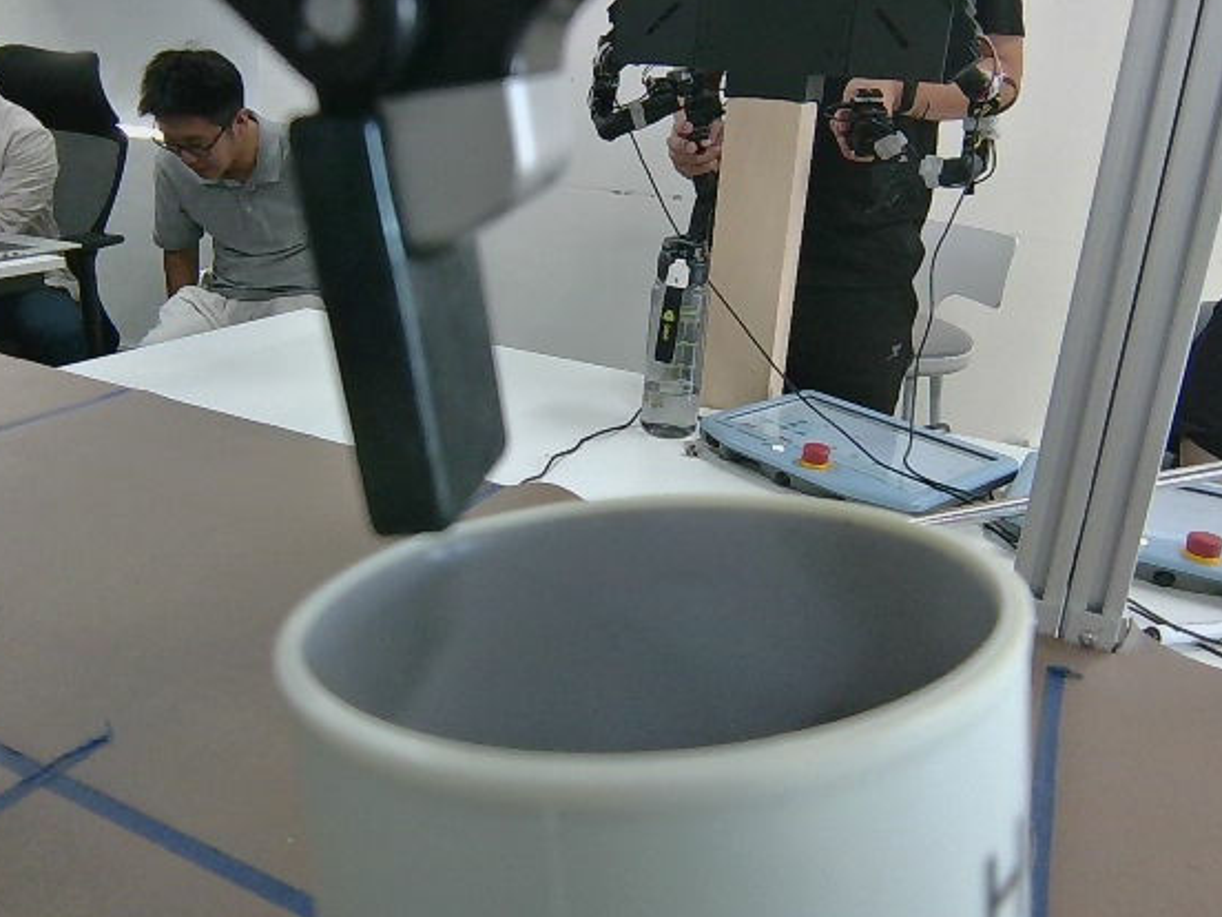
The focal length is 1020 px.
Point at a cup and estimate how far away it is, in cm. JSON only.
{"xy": [667, 709], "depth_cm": 17.2}
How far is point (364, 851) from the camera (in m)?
0.126
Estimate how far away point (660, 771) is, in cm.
10.6
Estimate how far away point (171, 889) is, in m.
0.393
